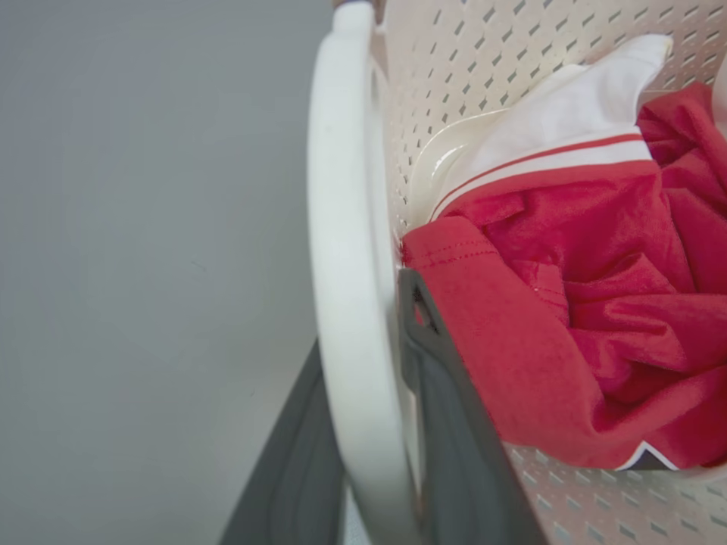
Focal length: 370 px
The surface at x=31, y=450 is it farther from camera than the surface at x=198, y=36? Format: JSON

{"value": false}

How far is it from the surface at x=84, y=65 over to the surface at x=37, y=459? Give it in cm. Format: JSON

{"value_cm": 41.7}

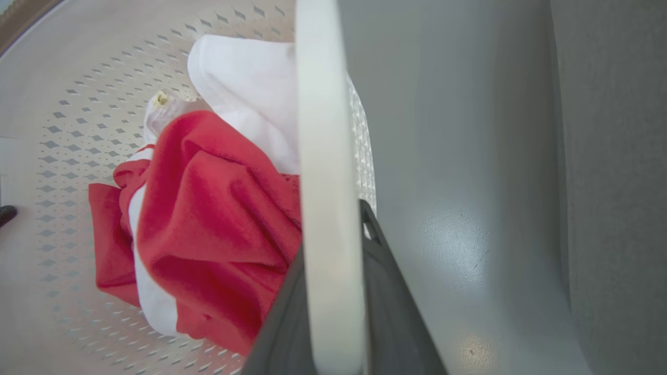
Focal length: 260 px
The surface at x=611, y=190 is it farther from camera than the surface at x=590, y=64? Format: JSON

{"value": false}

How far is it from the surface at x=598, y=90 over to the surface at x=611, y=186? Give it in cm. Format: JSON

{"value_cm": 7.7}

